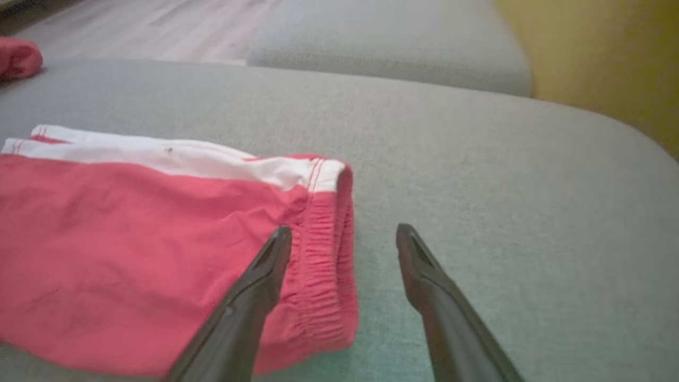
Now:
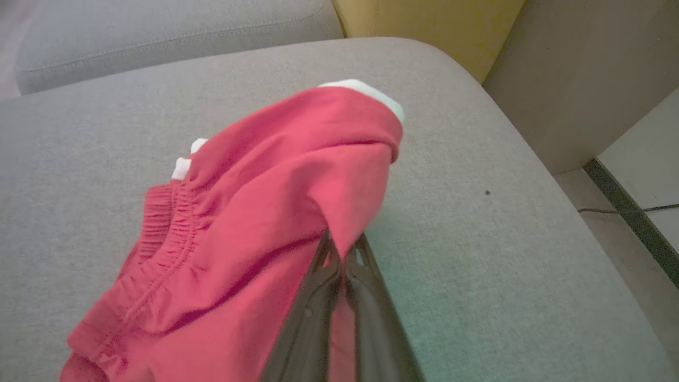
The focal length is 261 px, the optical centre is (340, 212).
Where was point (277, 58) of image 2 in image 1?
[510, 103]
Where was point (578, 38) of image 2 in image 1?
out of view
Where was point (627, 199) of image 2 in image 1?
out of view
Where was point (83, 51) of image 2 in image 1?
[316, 48]
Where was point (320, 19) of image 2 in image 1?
[521, 78]
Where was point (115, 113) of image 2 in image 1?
[378, 108]
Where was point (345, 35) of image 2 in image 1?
[534, 98]
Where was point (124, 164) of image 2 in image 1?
[398, 153]
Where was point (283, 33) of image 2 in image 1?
[486, 81]
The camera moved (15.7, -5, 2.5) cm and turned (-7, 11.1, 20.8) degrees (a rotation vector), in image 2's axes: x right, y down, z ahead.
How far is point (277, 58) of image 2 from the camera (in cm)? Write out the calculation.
Same point in image 1: (510, 103)
Lens distortion: small
Corrected for the turn = (510, 103) rotated by (7, -11.1, -20.8) degrees = (403, 31)
Disparity in x = 403 - 277 = 126 px
Pixels from centre = 403 - 340 = 63 px
Depth = (focal length * move right - pixels from centre * move ahead) / disparity = (261 * 15.7 - 63 * 2.5) / 126 = (4097.7 - 157.5) / 126 = 3940.2 / 126 = 31.3 cm
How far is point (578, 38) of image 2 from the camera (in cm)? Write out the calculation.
Same point in image 1: out of view, so can't triangulate
Estimated depth ~ 38.9 cm
